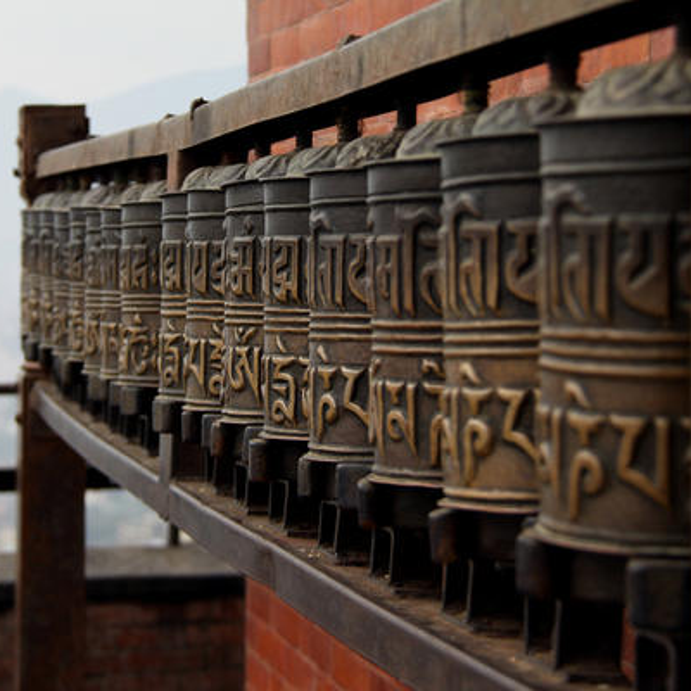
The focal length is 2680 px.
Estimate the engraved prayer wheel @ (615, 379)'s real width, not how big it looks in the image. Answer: 0.16 m
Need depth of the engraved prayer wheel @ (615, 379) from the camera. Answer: 2.89 m
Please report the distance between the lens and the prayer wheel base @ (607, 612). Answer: 3.19 m
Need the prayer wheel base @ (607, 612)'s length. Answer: 0.21 m
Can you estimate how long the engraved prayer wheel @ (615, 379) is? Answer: 0.66 m
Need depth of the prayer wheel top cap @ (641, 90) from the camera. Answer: 2.90 m
